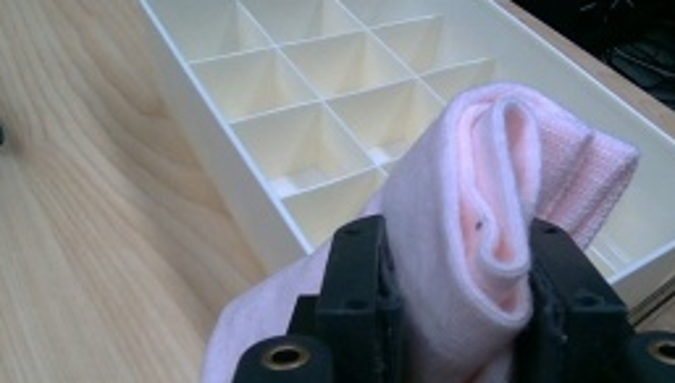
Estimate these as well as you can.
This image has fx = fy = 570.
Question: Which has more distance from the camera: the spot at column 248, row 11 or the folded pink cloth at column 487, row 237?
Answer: The spot at column 248, row 11 is deeper.

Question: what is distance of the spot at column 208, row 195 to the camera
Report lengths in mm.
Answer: Somewhere near 327 mm.

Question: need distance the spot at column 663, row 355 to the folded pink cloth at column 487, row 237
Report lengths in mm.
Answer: Close to 26 mm.

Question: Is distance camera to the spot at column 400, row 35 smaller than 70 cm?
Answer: yes

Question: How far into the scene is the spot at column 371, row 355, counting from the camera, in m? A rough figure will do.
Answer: About 0.07 m from the camera.

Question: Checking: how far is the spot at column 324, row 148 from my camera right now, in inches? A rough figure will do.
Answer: Around 13 in.

